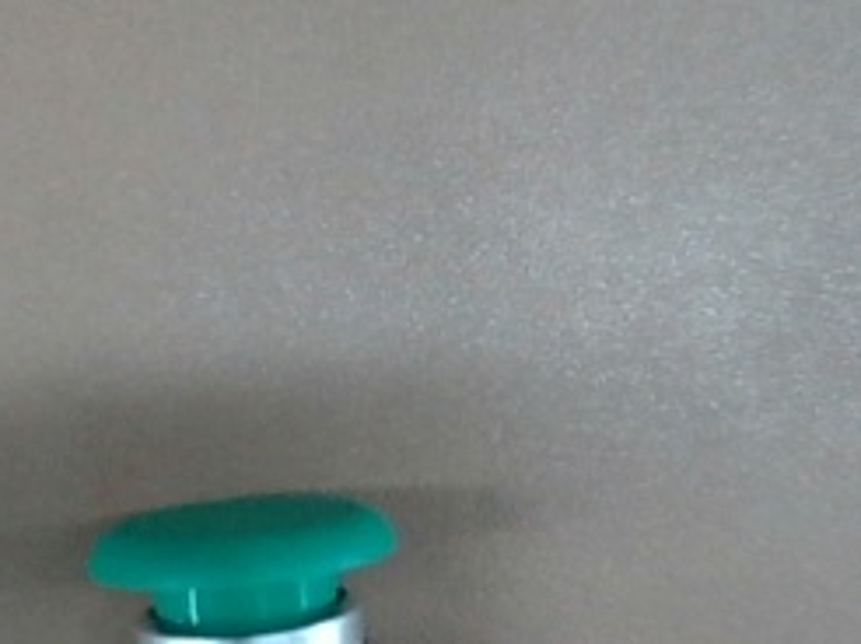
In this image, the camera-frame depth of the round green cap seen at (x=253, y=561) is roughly 168mm.
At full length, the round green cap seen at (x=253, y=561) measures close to 37mm.
